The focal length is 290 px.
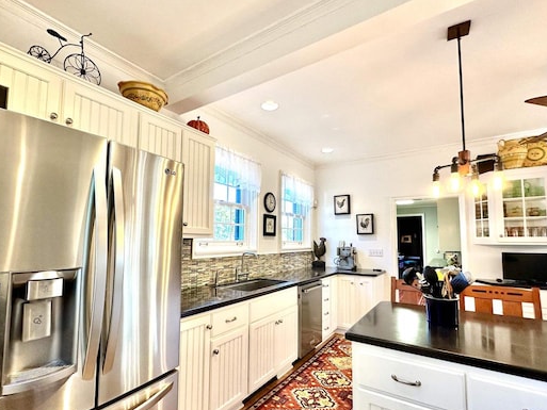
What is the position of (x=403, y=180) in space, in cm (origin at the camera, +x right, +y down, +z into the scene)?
(197, -36, 458)

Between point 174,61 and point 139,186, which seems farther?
point 174,61

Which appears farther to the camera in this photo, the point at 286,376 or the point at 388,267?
the point at 388,267

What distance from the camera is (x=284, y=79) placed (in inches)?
100

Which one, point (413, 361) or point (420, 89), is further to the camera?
point (420, 89)

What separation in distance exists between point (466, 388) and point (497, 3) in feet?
6.77

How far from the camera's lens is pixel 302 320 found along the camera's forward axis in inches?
124

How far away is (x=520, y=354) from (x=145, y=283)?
1.62 metres

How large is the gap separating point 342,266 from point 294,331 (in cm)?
190

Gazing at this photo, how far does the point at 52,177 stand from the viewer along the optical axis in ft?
3.31

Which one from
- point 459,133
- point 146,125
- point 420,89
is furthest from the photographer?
point 459,133

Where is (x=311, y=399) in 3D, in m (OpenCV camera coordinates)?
(0.32, 1.68, 2.43)

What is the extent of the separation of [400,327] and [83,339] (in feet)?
4.86

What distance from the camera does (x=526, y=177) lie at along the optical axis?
12.0 feet

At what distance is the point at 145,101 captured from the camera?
6.36ft

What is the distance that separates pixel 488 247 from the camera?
3972mm

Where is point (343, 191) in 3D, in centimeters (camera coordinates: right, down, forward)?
(118, -22, 505)

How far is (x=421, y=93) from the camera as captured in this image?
9.20ft

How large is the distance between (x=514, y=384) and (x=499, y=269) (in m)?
3.46

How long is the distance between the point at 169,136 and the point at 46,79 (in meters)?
0.77

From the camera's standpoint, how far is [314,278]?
3495mm

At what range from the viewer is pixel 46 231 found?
38.5 inches

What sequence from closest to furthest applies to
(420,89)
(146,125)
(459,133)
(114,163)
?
(114,163) → (146,125) → (420,89) → (459,133)
